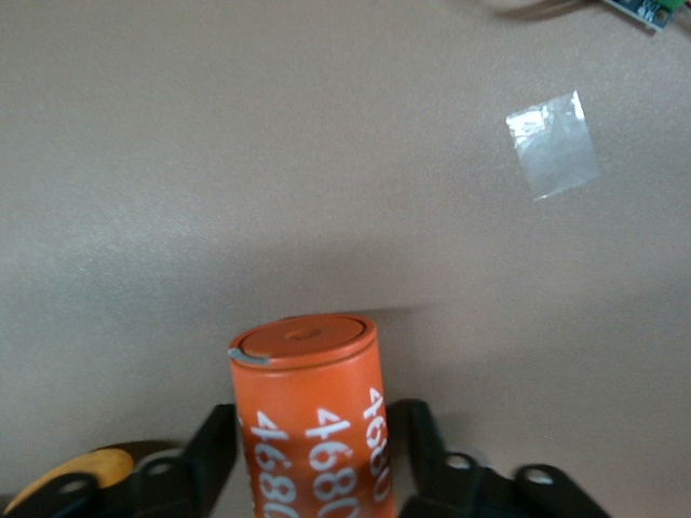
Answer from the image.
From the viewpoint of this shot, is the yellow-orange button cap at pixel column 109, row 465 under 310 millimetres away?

Yep.

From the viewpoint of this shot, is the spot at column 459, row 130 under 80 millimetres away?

Nope.

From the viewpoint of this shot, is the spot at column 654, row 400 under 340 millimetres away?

Yep.

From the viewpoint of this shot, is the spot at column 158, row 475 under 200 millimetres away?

Yep.

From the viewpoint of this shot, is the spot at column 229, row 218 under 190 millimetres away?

Yep.

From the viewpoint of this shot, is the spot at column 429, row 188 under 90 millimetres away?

Nope.

